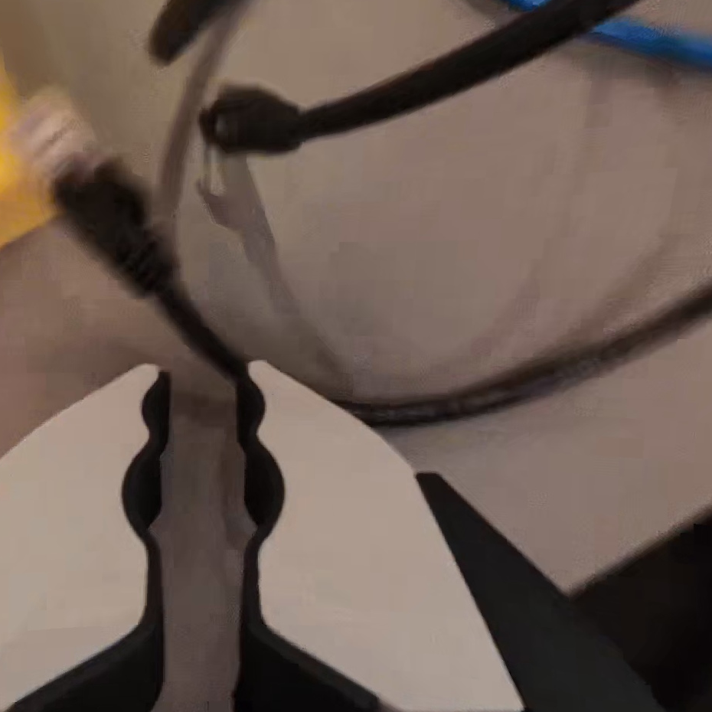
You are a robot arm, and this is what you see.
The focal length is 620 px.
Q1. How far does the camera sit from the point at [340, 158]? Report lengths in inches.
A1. 7.1 in

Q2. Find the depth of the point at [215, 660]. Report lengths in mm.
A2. 157 mm

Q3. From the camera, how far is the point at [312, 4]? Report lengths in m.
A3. 0.181 m

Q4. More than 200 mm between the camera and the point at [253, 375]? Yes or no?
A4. no

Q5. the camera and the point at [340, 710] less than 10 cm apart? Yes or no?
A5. yes

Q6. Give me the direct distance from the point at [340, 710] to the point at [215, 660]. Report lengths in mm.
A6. 111 mm

